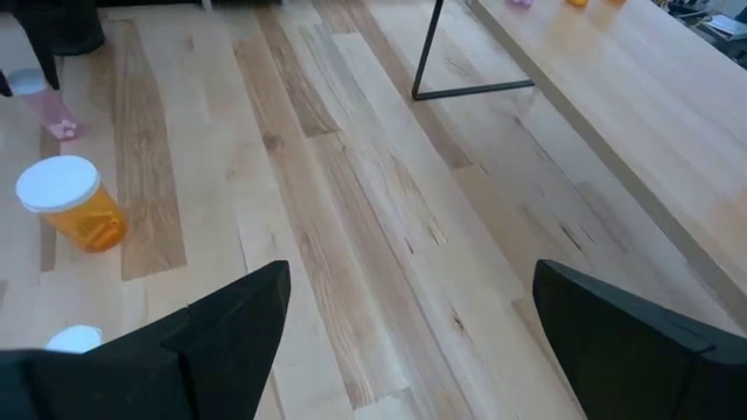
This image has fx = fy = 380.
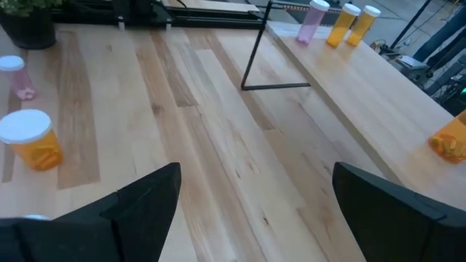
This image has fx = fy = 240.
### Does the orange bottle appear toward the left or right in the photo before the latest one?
left

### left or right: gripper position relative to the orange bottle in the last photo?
right

